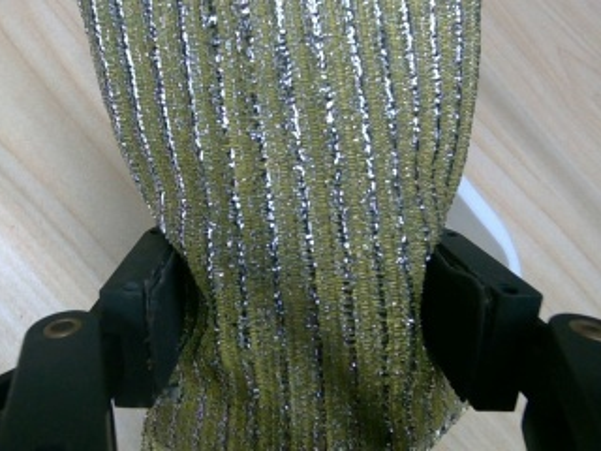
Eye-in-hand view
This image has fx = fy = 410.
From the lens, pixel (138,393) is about 7 cm away.
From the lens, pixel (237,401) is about 8 cm away.
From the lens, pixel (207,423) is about 8 cm away.
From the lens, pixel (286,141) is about 7 cm away.
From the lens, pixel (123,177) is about 13 cm away.
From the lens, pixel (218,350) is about 8 cm away.
